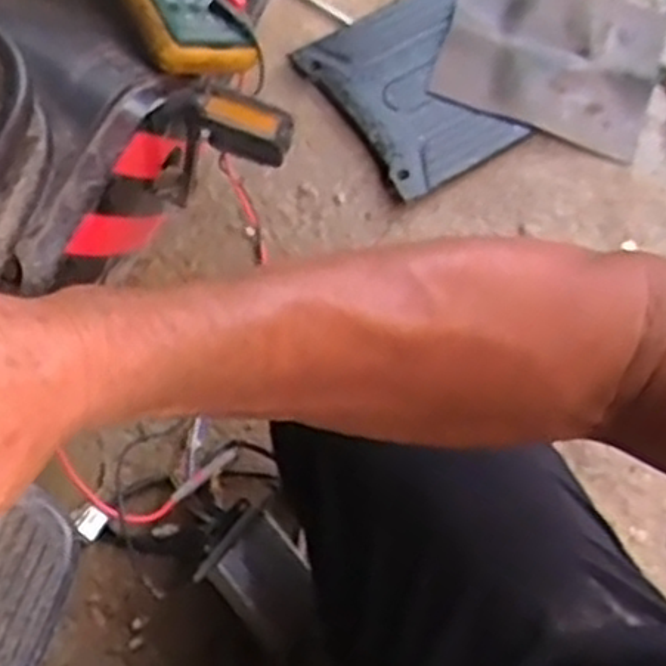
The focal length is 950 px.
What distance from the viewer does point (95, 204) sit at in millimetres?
623

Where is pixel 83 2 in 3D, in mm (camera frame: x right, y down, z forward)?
(-199, -265, 735)

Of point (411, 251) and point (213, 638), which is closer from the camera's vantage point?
point (411, 251)

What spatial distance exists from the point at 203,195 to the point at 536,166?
1.205 feet

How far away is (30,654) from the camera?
601 mm

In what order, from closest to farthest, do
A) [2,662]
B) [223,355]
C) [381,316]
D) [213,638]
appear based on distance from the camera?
[223,355]
[381,316]
[2,662]
[213,638]

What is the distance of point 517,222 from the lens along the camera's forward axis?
1036 mm

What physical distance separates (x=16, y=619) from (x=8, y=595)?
16 mm

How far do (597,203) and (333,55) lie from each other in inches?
13.01

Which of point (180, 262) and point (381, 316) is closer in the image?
point (381, 316)

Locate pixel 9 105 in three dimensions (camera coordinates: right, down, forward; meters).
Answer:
(-0.165, -0.116, 0.469)

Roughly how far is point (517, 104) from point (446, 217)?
0.156m

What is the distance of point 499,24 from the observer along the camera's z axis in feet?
3.596

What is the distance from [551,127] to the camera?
1.066 meters

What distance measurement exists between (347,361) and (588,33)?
2.905 feet

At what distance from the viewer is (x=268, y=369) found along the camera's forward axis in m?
0.318

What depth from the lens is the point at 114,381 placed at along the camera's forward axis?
0.925ft

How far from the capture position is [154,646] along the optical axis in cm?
82.0

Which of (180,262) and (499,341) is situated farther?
(180,262)

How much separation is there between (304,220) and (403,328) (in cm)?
67.1

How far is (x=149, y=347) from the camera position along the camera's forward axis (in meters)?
0.287

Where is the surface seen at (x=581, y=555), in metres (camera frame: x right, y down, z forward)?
(0.149, 0.134, 0.595)

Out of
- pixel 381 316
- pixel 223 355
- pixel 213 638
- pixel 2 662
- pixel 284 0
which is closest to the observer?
pixel 223 355
